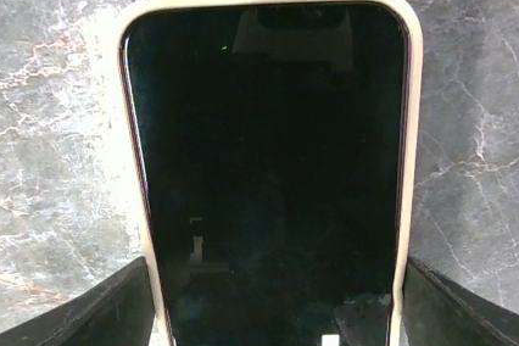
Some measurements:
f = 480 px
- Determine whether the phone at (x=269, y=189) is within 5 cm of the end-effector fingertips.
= yes
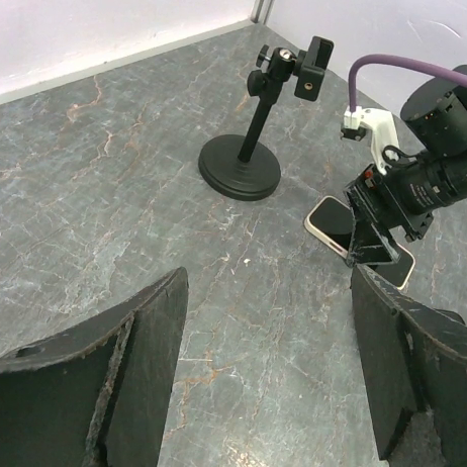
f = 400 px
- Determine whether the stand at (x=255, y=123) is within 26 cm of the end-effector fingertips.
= no
